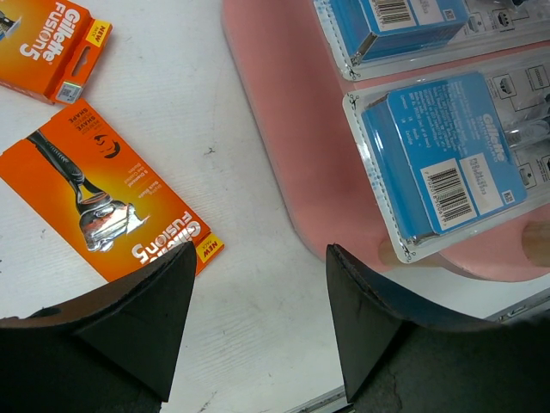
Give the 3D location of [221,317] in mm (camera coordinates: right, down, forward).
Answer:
(-53, 109, 345)

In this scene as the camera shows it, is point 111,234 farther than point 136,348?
Yes

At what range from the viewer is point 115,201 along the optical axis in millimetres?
313

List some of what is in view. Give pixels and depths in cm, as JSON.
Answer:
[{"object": "counter", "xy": [172, 86], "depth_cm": 36.5}, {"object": "orange razor card", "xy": [112, 194], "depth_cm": 31.4}]

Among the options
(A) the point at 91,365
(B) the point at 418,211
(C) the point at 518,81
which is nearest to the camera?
(A) the point at 91,365

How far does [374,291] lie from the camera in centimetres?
9.1

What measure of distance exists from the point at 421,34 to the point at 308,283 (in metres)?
0.261

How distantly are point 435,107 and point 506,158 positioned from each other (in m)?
0.052

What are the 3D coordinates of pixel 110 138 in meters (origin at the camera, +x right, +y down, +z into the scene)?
(-0.155, -0.069, 0.320)

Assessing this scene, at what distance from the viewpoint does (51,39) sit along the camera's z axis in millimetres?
318

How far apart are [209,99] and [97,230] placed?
0.590ft

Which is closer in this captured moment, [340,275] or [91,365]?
[91,365]

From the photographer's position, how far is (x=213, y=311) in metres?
0.344

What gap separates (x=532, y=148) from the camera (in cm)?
21.2

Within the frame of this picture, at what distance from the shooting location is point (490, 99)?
19.2 cm

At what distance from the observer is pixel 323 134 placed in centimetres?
37.6

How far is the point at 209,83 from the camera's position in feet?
1.235
